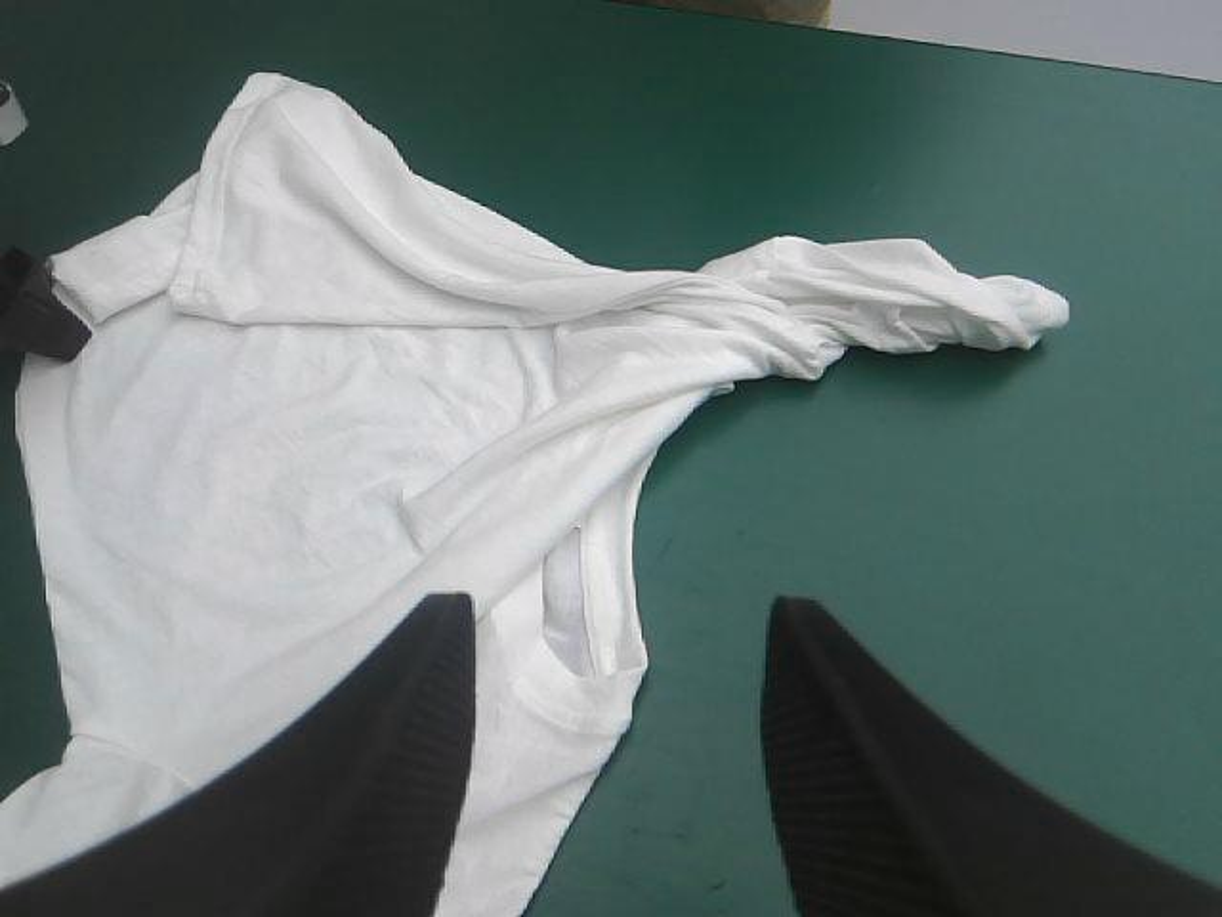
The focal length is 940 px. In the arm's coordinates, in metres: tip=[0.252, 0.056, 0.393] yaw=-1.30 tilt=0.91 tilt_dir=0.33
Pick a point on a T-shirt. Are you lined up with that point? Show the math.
T-shirt: at (346, 440)
Spot straight below the gripper: (663, 890)
Gap right in the image ≈ -0.166 m
Gap up in the image ≈ 0.211 m
Image right, in the arm's axes = (cos(yaw), sin(yaw)) = (cos(-1.30), sin(-1.30)) = (0.267, -0.964)
Image up, in the arm's axes = (-sin(yaw), cos(yaw)) = (0.964, 0.267)
Move = gap right × image right + gap up × image up = -0.166 × (0.267, -0.964) + 0.211 × (0.964, 0.267) = (0.159, 0.216) m
Target = tip + move = (0.252, 0.056) + (0.159, 0.216) = (0.411, 0.272) m
Distance to move = √(0.159² + 0.216²) = 0.268 m
Lined up (within 0.02 m)? 0.268 ≥ 0.02, so no
